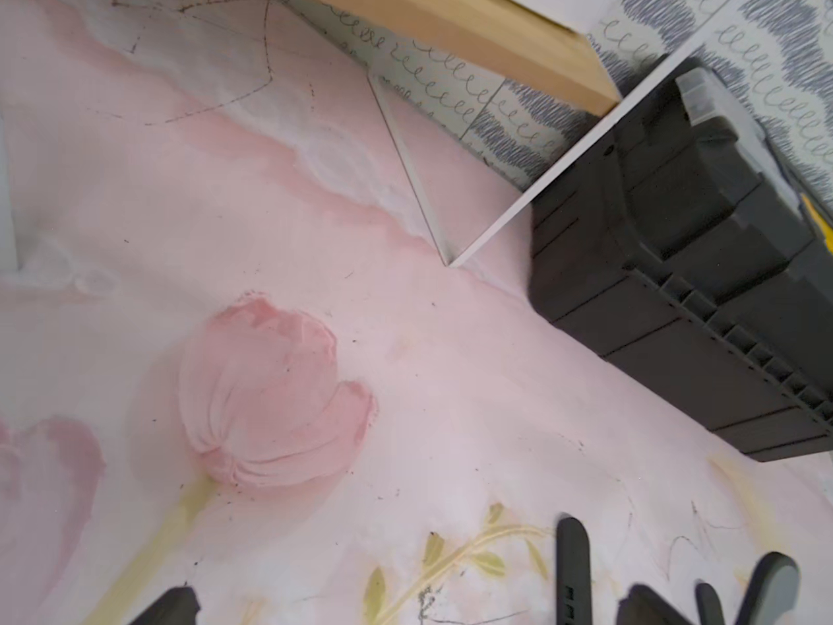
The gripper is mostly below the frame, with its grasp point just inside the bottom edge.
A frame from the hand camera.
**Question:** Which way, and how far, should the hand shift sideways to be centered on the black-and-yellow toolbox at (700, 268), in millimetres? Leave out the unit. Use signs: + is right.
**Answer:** 222

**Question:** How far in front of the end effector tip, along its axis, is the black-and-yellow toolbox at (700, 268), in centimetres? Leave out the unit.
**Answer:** 26.8

